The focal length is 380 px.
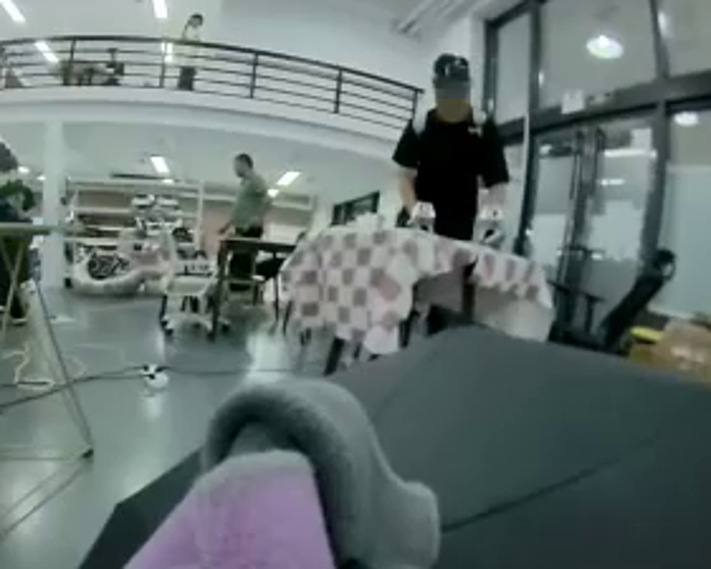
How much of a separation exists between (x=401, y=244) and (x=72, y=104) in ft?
17.247

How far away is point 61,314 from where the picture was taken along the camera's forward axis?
2613mm

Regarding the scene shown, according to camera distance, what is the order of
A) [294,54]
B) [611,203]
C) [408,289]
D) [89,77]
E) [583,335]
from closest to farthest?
[408,289] → [583,335] → [611,203] → [89,77] → [294,54]

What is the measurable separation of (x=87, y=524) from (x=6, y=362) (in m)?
1.459

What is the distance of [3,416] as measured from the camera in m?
0.930

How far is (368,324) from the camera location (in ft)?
3.996

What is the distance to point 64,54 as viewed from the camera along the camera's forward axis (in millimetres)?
4176

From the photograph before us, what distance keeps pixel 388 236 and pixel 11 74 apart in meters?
6.138

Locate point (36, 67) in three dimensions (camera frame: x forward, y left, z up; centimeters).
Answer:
(402.9, 413.9, 334.1)

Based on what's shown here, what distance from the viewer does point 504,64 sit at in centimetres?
509.8

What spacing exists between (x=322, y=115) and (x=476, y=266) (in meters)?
4.766

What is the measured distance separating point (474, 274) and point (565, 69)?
14.027ft

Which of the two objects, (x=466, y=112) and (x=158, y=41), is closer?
(x=466, y=112)

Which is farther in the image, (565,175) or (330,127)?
(330,127)

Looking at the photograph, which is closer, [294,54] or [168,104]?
[168,104]

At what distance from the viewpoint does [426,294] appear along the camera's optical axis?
6.460 ft

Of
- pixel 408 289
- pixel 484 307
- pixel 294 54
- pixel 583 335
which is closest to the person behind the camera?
pixel 408 289

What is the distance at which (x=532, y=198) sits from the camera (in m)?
4.521

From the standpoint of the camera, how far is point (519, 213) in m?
4.611

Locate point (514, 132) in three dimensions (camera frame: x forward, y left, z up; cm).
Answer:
(472.9, -197.4, 189.9)

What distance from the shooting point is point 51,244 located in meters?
4.109

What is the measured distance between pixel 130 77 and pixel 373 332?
5384 mm

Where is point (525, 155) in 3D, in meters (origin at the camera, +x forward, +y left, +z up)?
(4.543, -2.005, 1.555)
